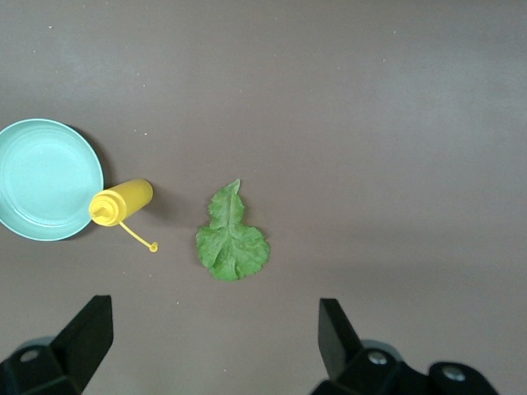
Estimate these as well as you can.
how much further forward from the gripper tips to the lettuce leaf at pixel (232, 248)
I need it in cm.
41.7 centimetres.
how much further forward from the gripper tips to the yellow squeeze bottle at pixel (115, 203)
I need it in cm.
27.9 centimetres.
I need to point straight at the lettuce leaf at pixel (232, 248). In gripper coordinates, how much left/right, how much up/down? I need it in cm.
0.1 centimetres left and 10.8 centimetres down.
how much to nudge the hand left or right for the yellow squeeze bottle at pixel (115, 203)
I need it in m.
0.145 metres left.
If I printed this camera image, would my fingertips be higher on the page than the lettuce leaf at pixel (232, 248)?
No.
